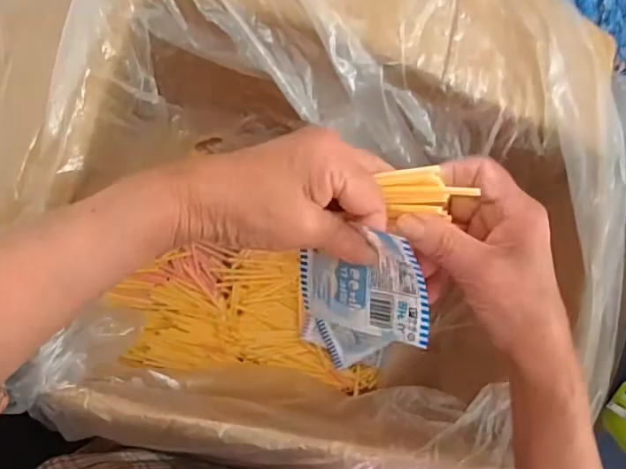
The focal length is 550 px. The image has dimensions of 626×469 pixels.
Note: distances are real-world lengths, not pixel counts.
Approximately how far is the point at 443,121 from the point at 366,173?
12.5 cm

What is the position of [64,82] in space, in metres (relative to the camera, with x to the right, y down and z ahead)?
(-0.138, -0.088, 0.277)

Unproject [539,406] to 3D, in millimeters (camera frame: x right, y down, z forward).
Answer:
(132, 97, 284)

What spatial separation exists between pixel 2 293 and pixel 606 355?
1.331 feet

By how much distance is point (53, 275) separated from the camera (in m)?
0.24

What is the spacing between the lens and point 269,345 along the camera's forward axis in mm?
537

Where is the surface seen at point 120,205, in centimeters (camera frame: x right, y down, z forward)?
(-9.4, -1.5, 25.5)

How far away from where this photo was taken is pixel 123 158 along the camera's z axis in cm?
31.3

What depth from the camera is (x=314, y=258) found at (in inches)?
13.72

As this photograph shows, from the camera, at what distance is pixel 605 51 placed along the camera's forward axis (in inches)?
16.43

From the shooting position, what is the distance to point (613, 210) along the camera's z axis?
35.7 centimetres

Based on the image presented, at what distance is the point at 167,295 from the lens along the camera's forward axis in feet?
1.71

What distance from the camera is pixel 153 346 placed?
1.624 feet

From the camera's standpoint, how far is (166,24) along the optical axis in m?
0.32
